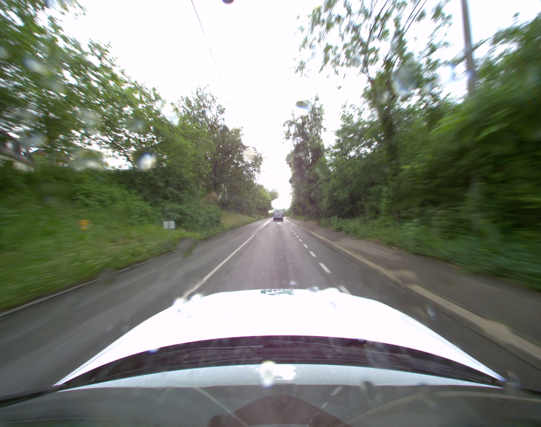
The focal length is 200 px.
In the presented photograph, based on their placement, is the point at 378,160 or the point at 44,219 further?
the point at 378,160

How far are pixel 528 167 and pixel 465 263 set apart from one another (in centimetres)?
220

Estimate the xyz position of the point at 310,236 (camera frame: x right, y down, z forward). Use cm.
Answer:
(241, 158, 1342)

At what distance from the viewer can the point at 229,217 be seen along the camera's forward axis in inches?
1154

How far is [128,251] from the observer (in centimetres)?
764

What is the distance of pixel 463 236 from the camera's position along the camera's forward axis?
5199 millimetres

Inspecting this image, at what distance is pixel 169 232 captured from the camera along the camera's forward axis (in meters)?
12.2

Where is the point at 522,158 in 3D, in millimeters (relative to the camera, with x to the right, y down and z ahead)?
(4976, -1066, 4055)

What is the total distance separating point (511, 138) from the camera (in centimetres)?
435

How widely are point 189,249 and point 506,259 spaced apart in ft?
36.4

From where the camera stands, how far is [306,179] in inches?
1008

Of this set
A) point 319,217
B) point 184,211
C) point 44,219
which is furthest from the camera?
point 319,217

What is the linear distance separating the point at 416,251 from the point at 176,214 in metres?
13.6

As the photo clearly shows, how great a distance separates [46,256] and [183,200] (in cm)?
1158

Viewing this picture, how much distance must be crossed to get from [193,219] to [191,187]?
17.5 ft

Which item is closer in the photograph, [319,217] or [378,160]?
[378,160]

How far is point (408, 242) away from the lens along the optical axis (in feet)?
21.7

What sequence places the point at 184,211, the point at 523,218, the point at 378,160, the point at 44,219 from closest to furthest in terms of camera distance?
the point at 523,218 → the point at 44,219 → the point at 378,160 → the point at 184,211

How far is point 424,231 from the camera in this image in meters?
6.73

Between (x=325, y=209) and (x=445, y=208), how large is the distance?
12.9m

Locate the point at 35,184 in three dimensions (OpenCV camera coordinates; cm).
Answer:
(-1158, -133, 981)

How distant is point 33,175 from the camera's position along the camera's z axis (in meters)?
10.0

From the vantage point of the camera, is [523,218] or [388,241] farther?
[388,241]
